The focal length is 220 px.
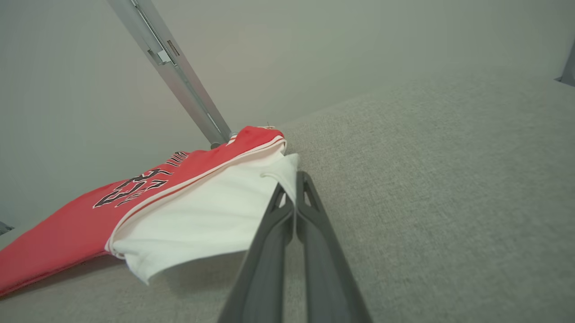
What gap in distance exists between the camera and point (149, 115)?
0.576 m

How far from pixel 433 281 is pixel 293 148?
167 millimetres

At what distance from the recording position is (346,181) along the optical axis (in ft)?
0.582

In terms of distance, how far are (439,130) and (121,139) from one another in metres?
0.730

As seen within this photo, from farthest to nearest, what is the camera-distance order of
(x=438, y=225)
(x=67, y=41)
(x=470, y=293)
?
(x=67, y=41), (x=438, y=225), (x=470, y=293)

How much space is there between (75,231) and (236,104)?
0.449 meters

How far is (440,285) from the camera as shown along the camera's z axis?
107 millimetres

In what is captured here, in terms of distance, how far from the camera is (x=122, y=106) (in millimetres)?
556

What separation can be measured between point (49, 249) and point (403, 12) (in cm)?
68.4

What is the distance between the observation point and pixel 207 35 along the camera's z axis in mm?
483

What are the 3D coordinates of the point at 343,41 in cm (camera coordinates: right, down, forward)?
(12.9, -27.4, 50.3)

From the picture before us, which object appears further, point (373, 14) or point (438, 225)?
point (373, 14)

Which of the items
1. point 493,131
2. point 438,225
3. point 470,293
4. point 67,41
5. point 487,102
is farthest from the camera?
point 67,41

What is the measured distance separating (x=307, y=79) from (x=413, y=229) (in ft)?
1.601

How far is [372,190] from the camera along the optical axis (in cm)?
16.2

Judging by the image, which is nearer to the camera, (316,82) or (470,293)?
(470,293)

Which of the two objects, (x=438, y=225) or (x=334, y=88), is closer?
(x=438, y=225)

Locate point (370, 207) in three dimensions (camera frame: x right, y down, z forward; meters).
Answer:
(0.058, 0.032, 0.152)

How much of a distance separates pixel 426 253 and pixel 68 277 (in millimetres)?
304

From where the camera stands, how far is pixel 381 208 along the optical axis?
14.9 cm

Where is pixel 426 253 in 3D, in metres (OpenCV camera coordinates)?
(0.077, 0.051, 0.119)

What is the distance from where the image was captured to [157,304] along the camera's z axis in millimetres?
148

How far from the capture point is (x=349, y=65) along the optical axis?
0.534m
